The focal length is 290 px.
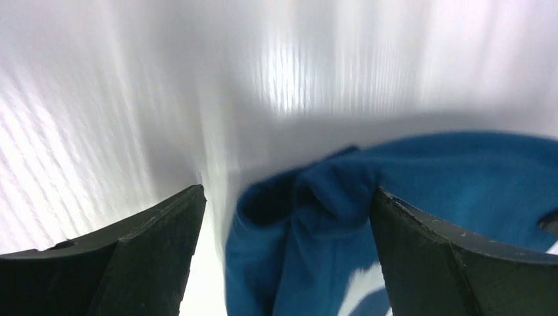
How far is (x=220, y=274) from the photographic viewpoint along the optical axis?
184 mm

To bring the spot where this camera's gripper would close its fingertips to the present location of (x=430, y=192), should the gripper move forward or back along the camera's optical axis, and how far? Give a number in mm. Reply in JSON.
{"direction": "forward", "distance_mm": 21}

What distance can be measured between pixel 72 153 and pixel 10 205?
1.39 inches

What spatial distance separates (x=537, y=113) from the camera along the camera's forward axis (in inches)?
9.48

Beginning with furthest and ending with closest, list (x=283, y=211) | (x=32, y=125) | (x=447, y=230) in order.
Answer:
1. (x=283, y=211)
2. (x=32, y=125)
3. (x=447, y=230)

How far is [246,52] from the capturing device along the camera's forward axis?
5.28 inches

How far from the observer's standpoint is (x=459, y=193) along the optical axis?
0.180 meters

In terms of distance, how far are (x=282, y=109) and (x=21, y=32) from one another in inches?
4.30

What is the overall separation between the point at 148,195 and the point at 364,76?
0.134 metres

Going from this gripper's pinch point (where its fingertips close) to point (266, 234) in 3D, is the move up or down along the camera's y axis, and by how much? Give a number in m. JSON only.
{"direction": "down", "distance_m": 0.022}

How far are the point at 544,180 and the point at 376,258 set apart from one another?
13.5 cm

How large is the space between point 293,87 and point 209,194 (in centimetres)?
7.4

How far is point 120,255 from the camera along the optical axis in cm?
7.6

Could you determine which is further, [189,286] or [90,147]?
[189,286]

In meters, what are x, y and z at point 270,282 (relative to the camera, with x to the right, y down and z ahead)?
(-0.008, 0.075, 0.171)

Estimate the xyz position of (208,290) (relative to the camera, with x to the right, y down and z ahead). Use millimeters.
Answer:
(-50, 87, 186)

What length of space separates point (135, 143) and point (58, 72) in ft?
0.130

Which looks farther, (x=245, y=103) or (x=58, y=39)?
(x=245, y=103)

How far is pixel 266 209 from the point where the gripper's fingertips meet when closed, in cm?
2.0

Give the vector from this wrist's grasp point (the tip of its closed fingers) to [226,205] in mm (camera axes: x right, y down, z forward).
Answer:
(-33, 8, 15)

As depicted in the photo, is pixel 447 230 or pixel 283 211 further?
pixel 283 211

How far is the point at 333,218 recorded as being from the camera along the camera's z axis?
0.149m

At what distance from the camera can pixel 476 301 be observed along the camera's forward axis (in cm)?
6.5

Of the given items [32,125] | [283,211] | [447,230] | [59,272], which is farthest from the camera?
[283,211]

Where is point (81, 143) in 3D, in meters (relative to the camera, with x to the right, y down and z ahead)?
(-0.089, -0.006, 0.125)

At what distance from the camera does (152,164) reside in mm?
139

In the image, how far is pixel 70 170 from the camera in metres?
0.127
